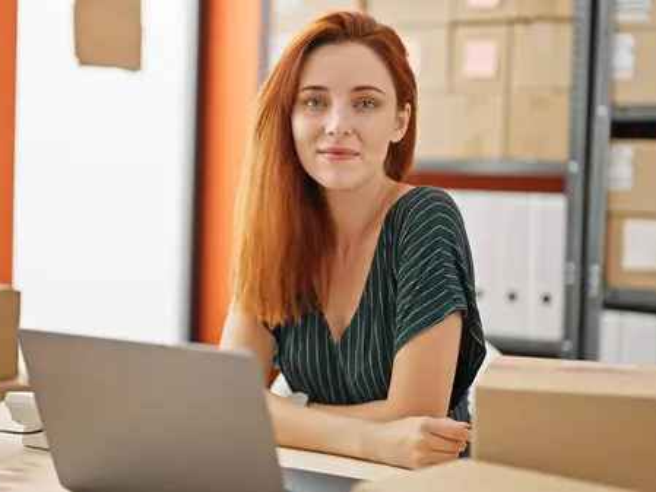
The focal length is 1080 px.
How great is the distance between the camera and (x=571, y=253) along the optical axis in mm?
3215

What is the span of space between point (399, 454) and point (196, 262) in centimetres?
274

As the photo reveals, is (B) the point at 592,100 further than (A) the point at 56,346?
Yes

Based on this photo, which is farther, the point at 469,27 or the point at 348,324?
the point at 469,27

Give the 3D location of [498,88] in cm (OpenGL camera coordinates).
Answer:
(51, 47, -324)

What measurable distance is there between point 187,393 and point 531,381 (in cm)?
35

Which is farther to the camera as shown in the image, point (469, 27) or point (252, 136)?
point (469, 27)

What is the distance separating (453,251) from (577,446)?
0.70 meters

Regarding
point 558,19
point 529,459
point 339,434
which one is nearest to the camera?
point 529,459

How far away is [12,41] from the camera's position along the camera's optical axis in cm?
260

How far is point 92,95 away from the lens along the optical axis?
11.8 ft

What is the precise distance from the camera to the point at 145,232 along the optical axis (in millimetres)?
3922

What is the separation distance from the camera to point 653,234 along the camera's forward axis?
3137 millimetres

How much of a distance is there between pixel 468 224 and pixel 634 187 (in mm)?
496

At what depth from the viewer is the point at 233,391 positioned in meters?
1.04

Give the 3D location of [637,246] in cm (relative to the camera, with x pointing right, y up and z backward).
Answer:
(91, 0, -318)

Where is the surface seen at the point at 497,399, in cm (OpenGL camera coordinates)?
(17, -15, -109)

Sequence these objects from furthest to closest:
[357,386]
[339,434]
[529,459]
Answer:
[357,386], [339,434], [529,459]

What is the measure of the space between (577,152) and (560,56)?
0.95ft

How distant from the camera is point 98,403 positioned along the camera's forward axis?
45.2 inches

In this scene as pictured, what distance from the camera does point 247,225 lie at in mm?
1903

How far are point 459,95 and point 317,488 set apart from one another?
7.08 ft

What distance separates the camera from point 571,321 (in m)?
3.23
